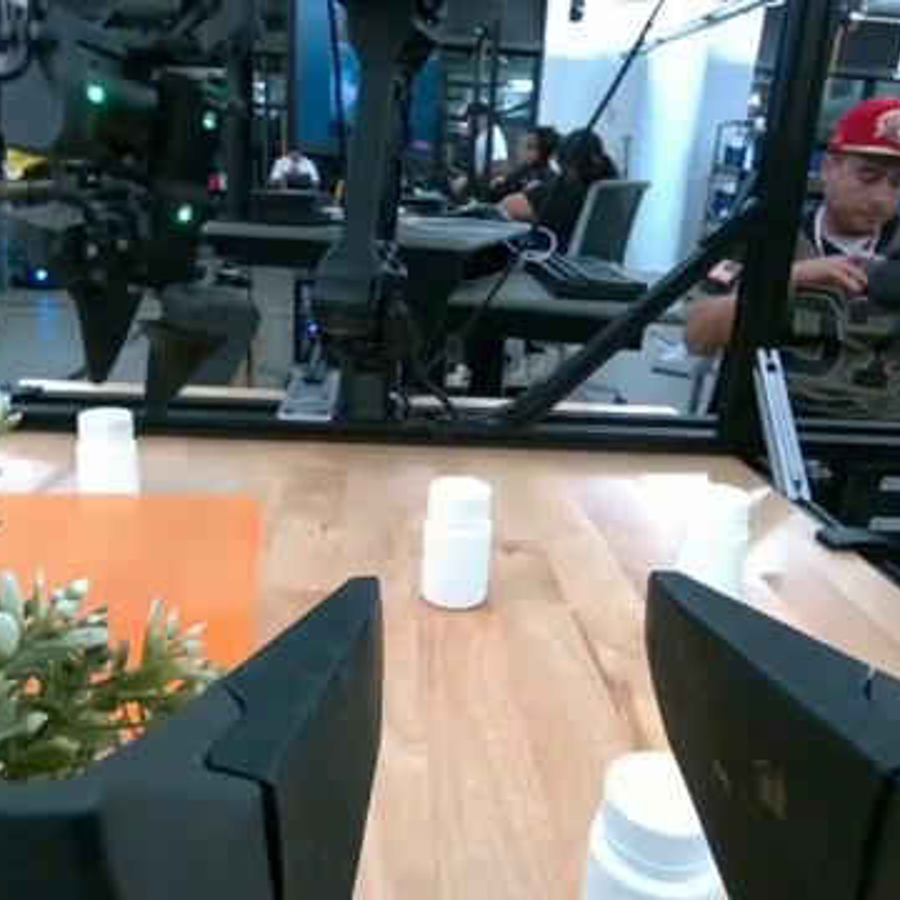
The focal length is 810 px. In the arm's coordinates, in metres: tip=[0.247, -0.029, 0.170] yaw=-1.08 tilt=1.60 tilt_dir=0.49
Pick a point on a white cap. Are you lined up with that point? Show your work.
White cap: at (458, 496)
Spot straight below the gripper: below the image
Offset right in the image ≈ 0.010 m
Offset up in the image ≈ 0.335 m
Image right, in the arm's axes = (cos(yaw), sin(yaw)) = (cos(-1.08), sin(-1.08)) = (0.471, -0.882)
Image up, in the arm's axes = (-sin(yaw), cos(yaw)) = (0.882, 0.471)
Move = offset right × image right + offset up × image up = 0.010 × (0.471, -0.882) + 0.335 × (0.882, 0.471) = (0.300, 0.149) m
New position = tip + move = (0.247, -0.029) + (0.300, 0.149) = (0.547, 0.120) m
Distance to move = √(0.300² + 0.149²) = 0.335 m
Lined up (within 0.02 m)? 0.335 ≥ 0.02, so no
